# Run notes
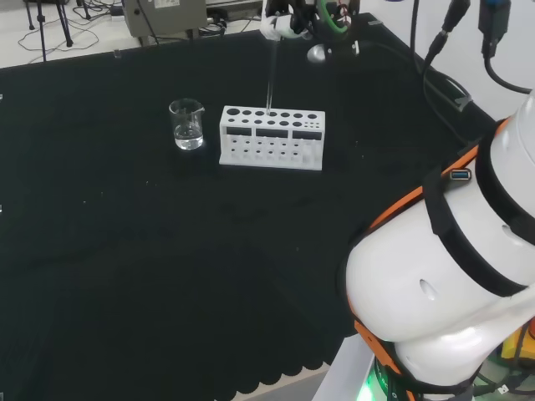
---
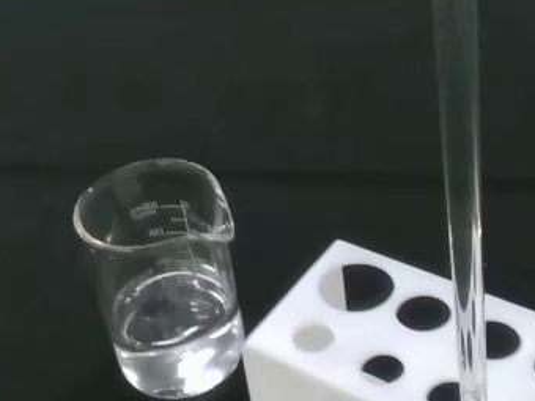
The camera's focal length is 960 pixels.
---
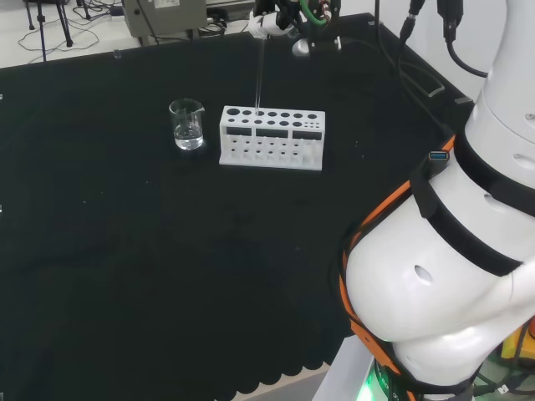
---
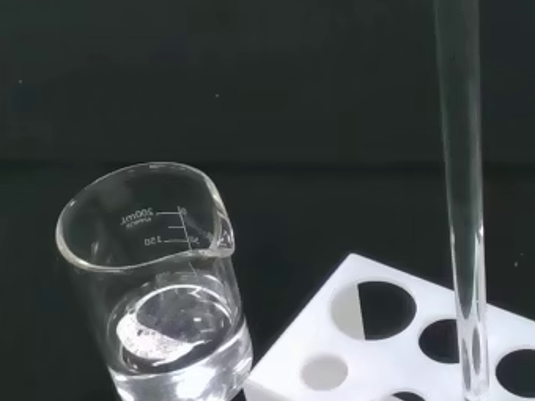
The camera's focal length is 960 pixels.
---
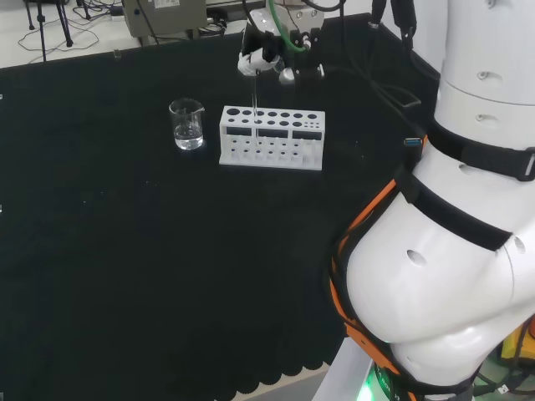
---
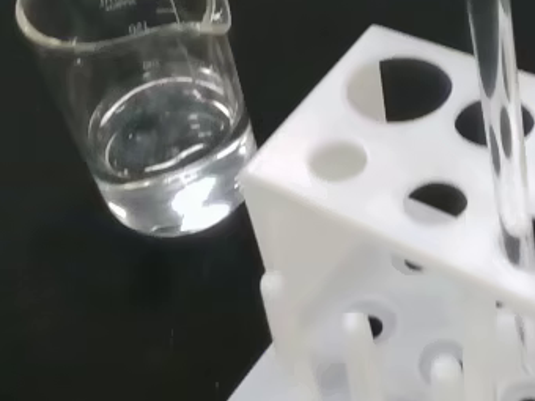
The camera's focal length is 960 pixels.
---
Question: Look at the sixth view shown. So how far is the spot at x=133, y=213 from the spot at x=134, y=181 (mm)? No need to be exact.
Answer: Roughly 17 mm in a straight line.

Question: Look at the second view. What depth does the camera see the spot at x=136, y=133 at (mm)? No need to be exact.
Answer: About 672 mm.

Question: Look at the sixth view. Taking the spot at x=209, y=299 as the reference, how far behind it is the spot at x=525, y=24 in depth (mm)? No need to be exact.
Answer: Around 68 mm deeper.

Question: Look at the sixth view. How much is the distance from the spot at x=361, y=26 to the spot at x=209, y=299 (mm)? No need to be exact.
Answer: It's about 160 mm.

